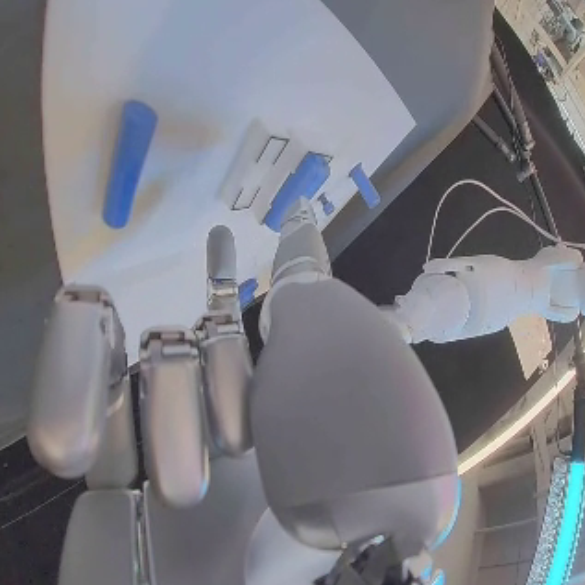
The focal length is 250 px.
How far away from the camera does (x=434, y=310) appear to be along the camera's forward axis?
34.3cm

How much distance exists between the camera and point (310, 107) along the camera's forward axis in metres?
0.148

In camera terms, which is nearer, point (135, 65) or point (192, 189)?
point (135, 65)

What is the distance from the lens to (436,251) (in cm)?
69.5

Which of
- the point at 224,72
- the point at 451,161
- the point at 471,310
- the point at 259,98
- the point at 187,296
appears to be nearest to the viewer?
the point at 224,72

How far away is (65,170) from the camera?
71mm

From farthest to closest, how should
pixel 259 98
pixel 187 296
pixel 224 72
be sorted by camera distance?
pixel 187 296
pixel 259 98
pixel 224 72

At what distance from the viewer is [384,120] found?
0.229 metres

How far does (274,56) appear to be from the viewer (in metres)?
0.100

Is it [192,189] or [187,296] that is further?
[187,296]

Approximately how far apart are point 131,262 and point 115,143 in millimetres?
86

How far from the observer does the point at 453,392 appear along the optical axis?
99.4cm

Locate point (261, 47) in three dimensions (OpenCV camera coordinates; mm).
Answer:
(-12, -88, 92)

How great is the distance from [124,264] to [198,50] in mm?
121

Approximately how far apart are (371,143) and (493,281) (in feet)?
0.914

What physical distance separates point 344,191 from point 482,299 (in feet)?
0.857

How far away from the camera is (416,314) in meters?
0.357

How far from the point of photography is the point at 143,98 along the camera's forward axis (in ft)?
0.249

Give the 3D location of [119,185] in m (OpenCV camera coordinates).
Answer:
(-0.071, -0.037, 0.085)

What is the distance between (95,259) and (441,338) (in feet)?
1.401

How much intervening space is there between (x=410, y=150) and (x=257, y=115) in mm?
362

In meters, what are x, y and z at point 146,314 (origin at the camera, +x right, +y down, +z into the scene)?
(-0.149, 0.018, 0.229)
